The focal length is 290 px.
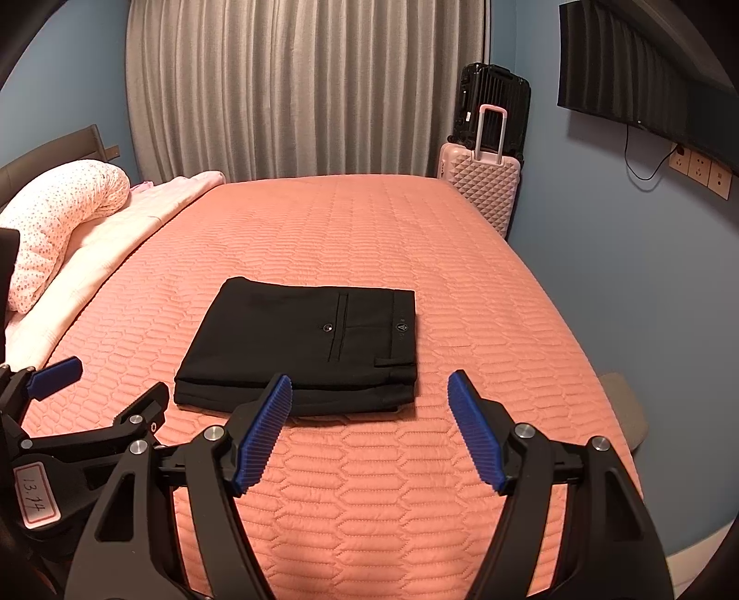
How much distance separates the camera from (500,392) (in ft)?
1.24

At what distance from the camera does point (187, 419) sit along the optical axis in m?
0.31

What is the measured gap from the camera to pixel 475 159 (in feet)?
4.22

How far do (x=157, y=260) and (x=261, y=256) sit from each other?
33.5 cm

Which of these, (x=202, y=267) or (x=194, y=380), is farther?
(x=202, y=267)

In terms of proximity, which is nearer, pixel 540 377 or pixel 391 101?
pixel 540 377

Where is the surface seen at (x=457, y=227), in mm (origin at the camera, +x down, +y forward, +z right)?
(-223, 819, 269)

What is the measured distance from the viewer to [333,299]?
473mm

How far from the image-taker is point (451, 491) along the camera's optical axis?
0.27m

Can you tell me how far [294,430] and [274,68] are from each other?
1.78m

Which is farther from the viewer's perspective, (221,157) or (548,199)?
(221,157)

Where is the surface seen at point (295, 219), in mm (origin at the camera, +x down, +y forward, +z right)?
(-250, 833, -222)

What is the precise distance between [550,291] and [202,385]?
4.597 ft

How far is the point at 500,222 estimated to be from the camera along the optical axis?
1494 millimetres

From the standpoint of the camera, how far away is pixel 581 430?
31.0 cm

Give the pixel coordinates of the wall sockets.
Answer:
[700, 171]

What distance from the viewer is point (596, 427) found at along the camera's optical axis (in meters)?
0.31

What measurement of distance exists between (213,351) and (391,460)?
296mm
